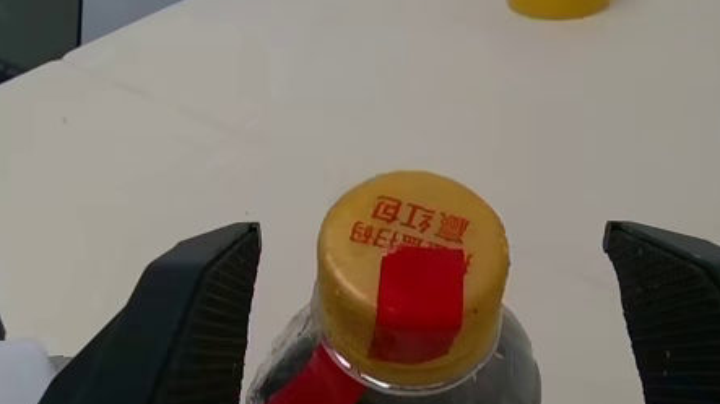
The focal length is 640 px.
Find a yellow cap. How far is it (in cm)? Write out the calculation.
Position in the image: (399, 210)
Endpoints: (412, 172), (412, 386)
Apparent size = 386 - 172 = 214 px
True size: about 3.5 cm
Distance = focal length * true size / apparent size = 640 * 3.5 / 214 = 10.5 cm
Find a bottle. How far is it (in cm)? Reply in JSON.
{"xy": [395, 399], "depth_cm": 10.6}
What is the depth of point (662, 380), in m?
0.086
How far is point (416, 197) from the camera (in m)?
0.105
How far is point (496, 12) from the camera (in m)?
0.521
